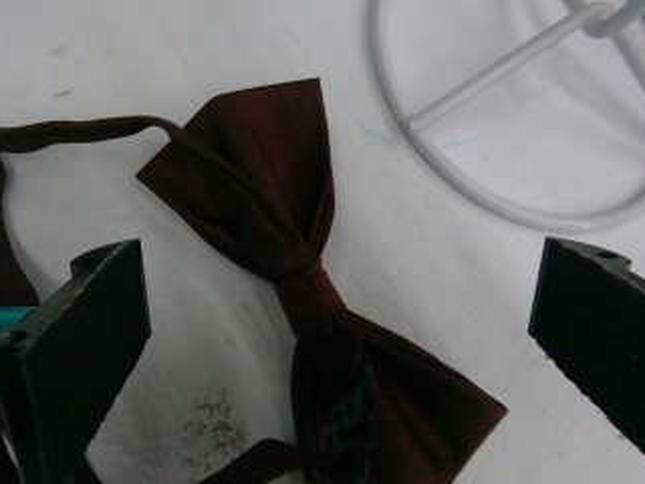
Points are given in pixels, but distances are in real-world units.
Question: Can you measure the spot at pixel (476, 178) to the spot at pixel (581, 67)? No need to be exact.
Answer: 7 cm

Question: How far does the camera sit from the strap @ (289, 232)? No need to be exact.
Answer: 11 cm

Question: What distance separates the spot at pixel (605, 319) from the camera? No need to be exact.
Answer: 8 cm

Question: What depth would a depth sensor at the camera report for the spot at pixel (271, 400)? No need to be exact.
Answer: 12 cm

